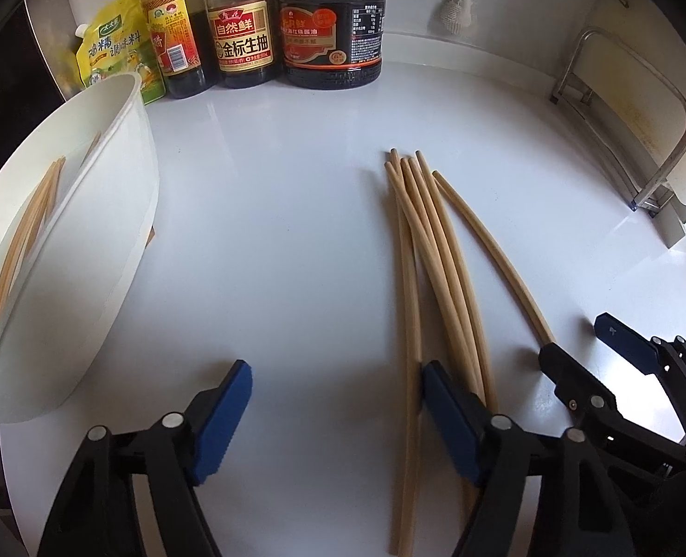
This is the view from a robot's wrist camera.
nearest to cam (the point at (99, 315)|the point at (320, 47)): the point at (99, 315)
the point at (322, 293) distance to camera: 5.4 inches
the point at (111, 199) distance from lens: 3.6 inches
the point at (236, 251) depth: 5.8 inches
